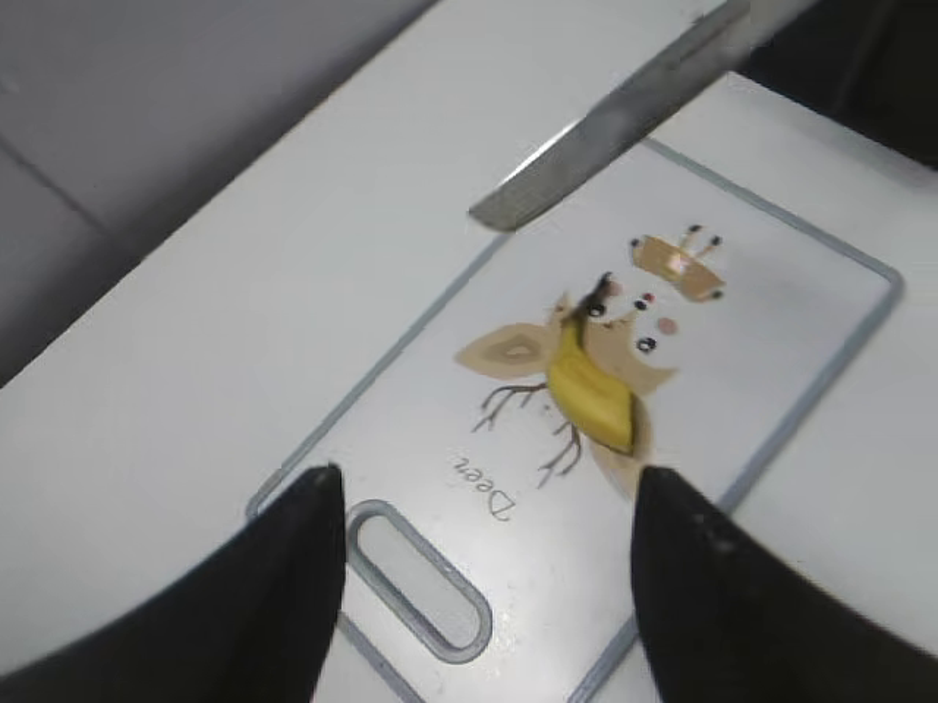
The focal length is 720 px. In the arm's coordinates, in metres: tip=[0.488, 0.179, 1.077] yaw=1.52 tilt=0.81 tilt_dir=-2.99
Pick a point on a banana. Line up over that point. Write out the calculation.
Banana: pixel (594, 399)
Going straight down, the gripper lands at: (591, 620)
Gap right in the picture ≈ 0.010 m
Gap up in the picture ≈ 0.112 m
Picture right, in the arm's axes = (cos(yaw), sin(yaw)) = (cos(1.52), sin(1.52)) = (0.051, 0.999)
Picture up, in the arm's axes = (-sin(yaw), cos(yaw)) = (-0.999, 0.051)
Move = gap right * picture right + gap up * picture up = 0.010 * (0.051, 0.999) + 0.112 * (-0.999, 0.051) = (-0.111, 0.016) m
New position = tip + move = (0.488, 0.179) + (-0.111, 0.016) = (0.377, 0.195) m
Distance to move = sqrt((-0.111)^2 + 0.016^2) = 0.112 m
Lined up before the move (within 0.02 m)? 0.112 >= 0.02, so no
